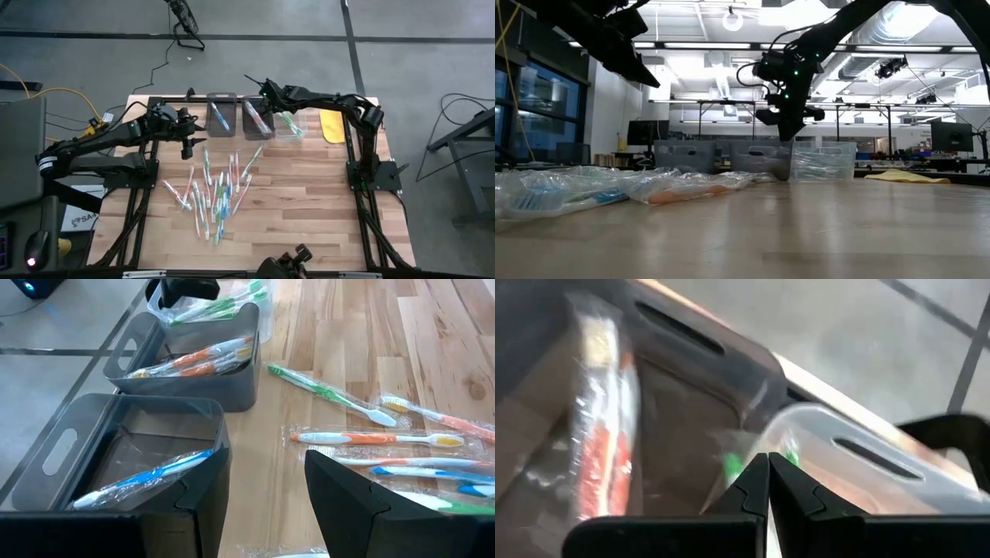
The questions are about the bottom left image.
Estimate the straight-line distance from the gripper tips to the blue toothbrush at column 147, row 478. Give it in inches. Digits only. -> 9.5
